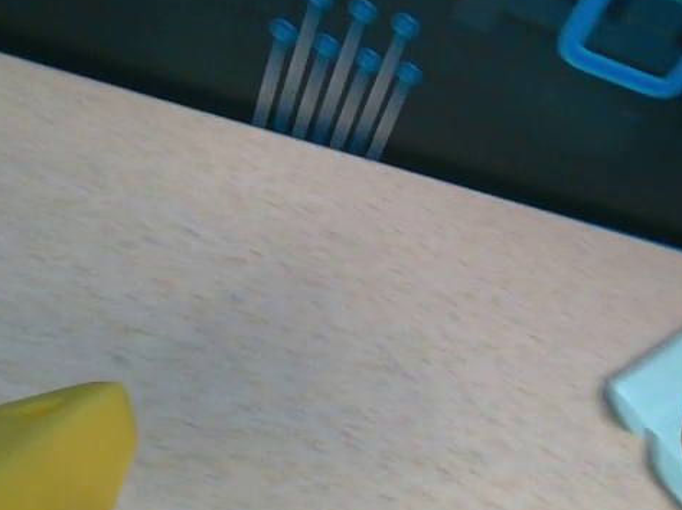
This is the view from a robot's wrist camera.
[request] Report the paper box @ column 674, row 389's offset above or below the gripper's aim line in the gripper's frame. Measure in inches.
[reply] 10.2 in down
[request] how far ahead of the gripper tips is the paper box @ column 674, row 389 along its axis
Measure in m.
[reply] 0.269 m
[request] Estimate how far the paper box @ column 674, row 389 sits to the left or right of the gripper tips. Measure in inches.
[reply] 8.4 in right
